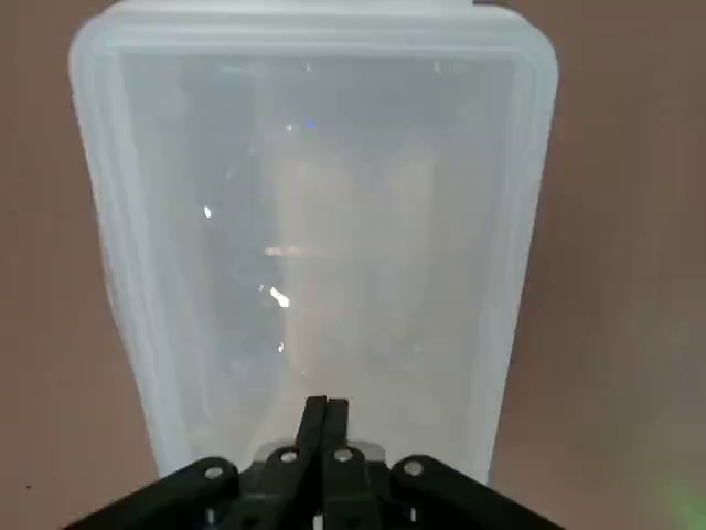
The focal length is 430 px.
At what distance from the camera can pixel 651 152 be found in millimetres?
266

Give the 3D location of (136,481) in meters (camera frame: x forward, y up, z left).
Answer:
(0.352, -0.179, 0.181)

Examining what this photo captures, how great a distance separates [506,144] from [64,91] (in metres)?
0.250

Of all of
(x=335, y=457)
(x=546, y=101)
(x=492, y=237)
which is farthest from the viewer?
(x=492, y=237)

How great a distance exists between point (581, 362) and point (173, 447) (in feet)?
0.998

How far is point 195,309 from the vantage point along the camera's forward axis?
0.267 meters

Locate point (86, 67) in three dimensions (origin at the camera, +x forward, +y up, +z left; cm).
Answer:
(22.0, 10.3, 13.9)

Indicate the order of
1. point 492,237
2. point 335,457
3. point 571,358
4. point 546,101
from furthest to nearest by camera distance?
point 571,358 → point 492,237 → point 546,101 → point 335,457

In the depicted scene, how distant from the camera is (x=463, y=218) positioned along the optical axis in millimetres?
256

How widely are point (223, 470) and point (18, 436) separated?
0.330 meters

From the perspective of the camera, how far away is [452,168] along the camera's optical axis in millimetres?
244

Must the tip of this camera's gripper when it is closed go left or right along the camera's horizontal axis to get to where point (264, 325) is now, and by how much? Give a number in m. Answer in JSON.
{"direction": "left", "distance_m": 0.049}

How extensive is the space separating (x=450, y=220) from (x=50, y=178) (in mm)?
241

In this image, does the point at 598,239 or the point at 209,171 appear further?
the point at 598,239

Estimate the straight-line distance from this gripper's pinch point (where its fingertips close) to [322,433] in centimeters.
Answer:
3.5

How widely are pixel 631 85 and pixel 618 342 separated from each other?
0.183m

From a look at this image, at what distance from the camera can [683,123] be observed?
25.9 centimetres

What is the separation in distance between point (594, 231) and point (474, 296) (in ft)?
0.307

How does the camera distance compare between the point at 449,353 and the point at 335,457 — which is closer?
the point at 335,457

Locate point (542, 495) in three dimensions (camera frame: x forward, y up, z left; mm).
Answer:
(383, -206, -170)

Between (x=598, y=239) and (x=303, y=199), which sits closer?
(x=303, y=199)

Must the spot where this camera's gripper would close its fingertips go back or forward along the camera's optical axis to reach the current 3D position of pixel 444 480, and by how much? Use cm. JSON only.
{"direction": "back", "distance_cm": 5.9}

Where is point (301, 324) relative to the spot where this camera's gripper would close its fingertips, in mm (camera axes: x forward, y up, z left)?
(116, 18, 25)

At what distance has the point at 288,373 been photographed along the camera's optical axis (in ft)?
0.929

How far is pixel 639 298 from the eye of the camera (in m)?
0.307

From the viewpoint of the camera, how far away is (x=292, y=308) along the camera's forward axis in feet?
0.879

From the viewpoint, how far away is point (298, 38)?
213 millimetres
